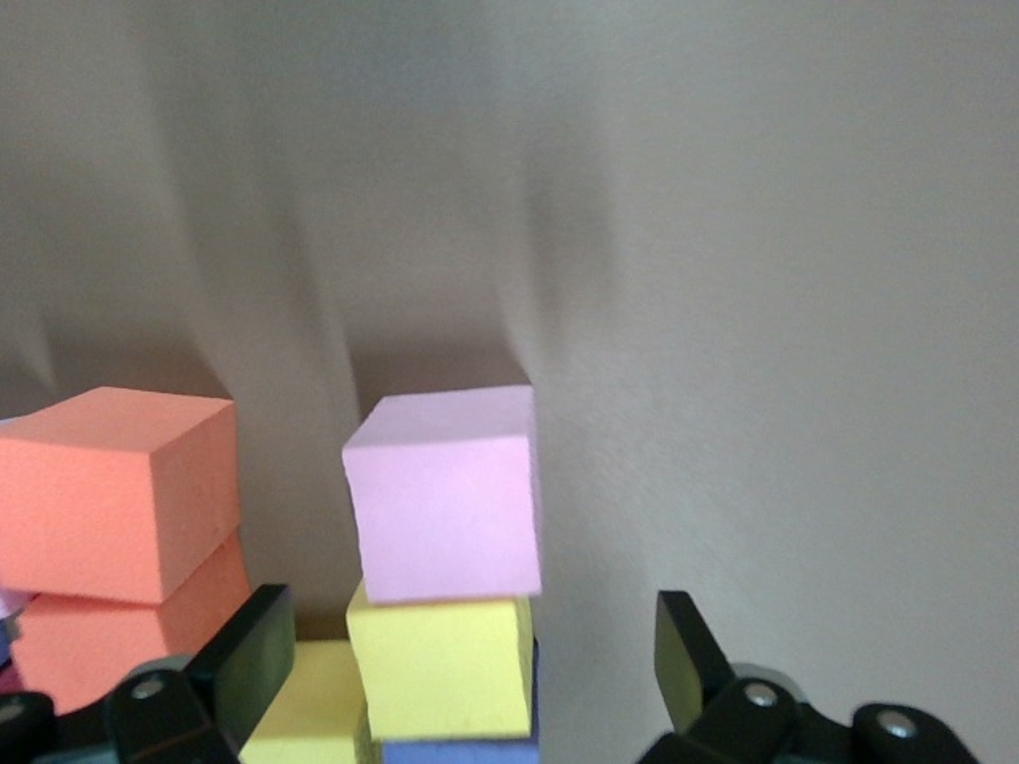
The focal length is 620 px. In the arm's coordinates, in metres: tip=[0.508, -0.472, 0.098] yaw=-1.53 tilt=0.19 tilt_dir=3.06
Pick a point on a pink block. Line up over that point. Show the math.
Pink block: pixel (440, 465)
Spot straight below the gripper: (484, 551)
Offset right in the image ≈ -0.013 m
Offset up in the image ≈ 0.031 m
Image right, in the arm's axes = (cos(yaw), sin(yaw)) = (cos(-1.53), sin(-1.53)) = (0.041, -0.999)
Image up, in the arm's axes = (-sin(yaw), cos(yaw)) = (0.999, 0.041)
Move = offset right × image right + offset up × image up = -0.013 × (0.041, -0.999) + 0.031 × (0.999, 0.041) = (0.030, 0.014) m
Goal = tip + move = (0.508, -0.472) + (0.030, 0.014) = (0.538, -0.458) m
Length of the move = √(0.030² + 0.014²) = 0.033 m
Lined up already (within 0.02 m)? 0.033 ≥ 0.02, so no
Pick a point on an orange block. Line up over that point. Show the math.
Orange block: pixel (118, 478)
Spot straight below the gripper: (484, 551)
Offset right in the image ≈ -0.124 m
Offset up in the image ≈ 0.022 m
Image right, in the arm's axes = (cos(yaw), sin(yaw)) = (cos(-1.53), sin(-1.53)) = (0.041, -0.999)
Image up, in the arm's axes = (-sin(yaw), cos(yaw)) = (0.999, 0.041)
Move = offset right × image right + offset up × image up = -0.124 × (0.041, -0.999) + 0.022 × (0.999, 0.041) = (0.017, 0.125) m
Goal = tip + move = (0.508, -0.472) + (0.017, 0.125) = (0.525, -0.347) m
Length of the move = √(0.017² + 0.125²) = 0.126 m
Lined up already (within 0.02 m)? 0.126 ≥ 0.02, so no
